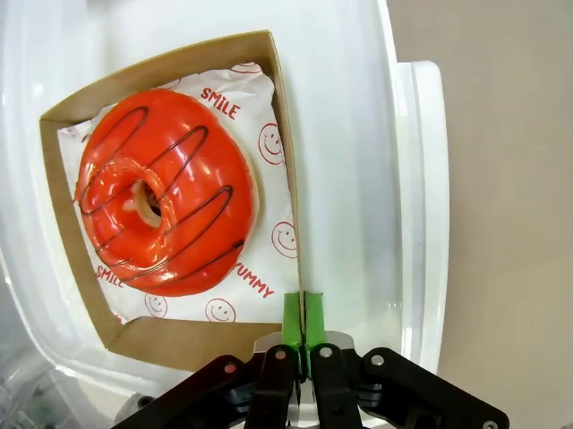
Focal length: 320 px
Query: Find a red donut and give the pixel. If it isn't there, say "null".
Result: (x=166, y=192)
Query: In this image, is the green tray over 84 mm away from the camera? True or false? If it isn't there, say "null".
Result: null
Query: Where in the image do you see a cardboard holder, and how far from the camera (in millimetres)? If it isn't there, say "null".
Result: (x=286, y=135), 129 mm
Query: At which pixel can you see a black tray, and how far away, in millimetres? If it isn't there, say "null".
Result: null
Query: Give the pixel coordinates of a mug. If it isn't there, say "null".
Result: null
